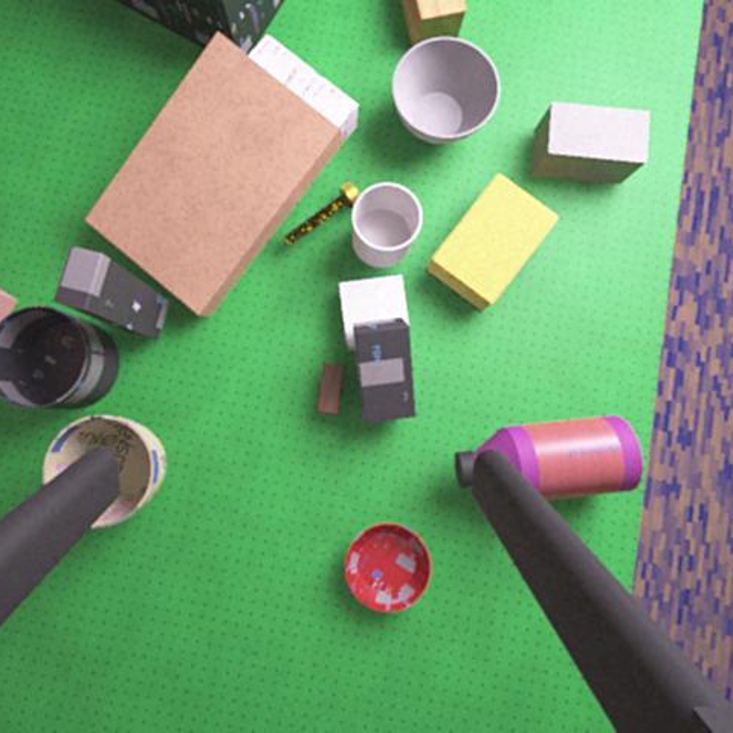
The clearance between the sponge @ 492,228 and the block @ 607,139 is 0.04m.
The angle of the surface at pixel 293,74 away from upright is 90 deg.
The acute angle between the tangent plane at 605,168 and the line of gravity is 0 deg.
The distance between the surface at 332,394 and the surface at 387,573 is 0.16m.
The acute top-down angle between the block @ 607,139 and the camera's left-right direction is 6 deg.
